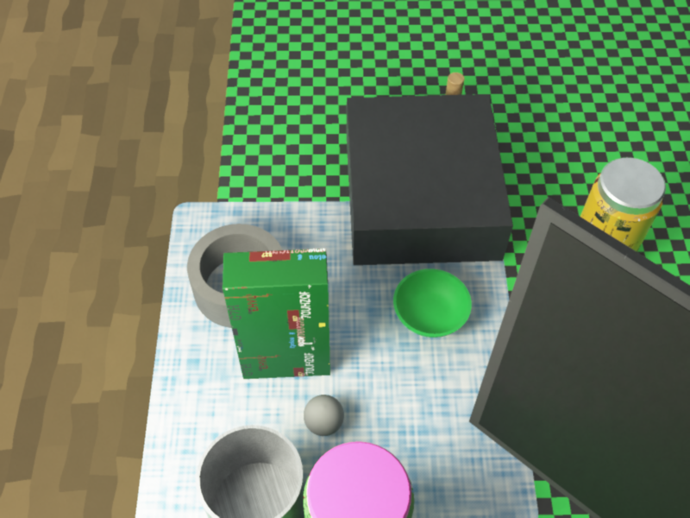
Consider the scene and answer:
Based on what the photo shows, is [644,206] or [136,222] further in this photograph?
[136,222]

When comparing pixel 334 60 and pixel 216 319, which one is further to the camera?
pixel 334 60

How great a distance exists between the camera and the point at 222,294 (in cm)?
86.2

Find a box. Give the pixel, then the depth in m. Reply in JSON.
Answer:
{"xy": [425, 180], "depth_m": 0.917}

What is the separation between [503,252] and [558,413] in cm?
34.2

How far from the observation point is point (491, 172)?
924 mm

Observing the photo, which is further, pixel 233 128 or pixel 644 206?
pixel 233 128

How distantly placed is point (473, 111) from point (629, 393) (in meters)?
0.513

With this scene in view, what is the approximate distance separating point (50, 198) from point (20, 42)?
1.762 ft

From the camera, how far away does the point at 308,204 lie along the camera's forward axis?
985 mm

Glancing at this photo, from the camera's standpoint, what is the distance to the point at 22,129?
2.034 meters

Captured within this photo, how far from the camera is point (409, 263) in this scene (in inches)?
36.97

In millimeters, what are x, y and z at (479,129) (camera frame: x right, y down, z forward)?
(153, -147, 957)

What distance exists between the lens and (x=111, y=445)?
160.1 cm

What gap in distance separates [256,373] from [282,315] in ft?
0.397

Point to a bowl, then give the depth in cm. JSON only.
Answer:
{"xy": [432, 303], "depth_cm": 90.8}

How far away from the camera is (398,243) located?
0.904 m

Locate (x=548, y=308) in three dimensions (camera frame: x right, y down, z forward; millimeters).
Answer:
(128, 31, 527)

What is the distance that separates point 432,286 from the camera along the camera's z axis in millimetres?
913
